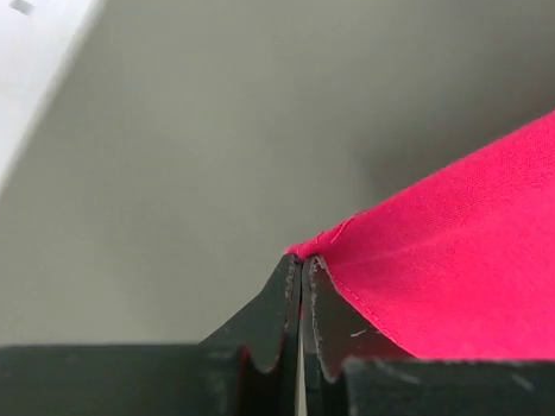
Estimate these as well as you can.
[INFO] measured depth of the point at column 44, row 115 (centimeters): 29.1
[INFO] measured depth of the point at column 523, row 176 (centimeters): 15.2
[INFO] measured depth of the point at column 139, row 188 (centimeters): 25.5
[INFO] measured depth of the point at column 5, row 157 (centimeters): 31.0
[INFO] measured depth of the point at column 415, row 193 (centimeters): 16.2
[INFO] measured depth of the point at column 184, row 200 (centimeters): 23.8
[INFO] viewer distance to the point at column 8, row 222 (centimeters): 33.8
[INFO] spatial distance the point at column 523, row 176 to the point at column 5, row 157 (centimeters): 30.6
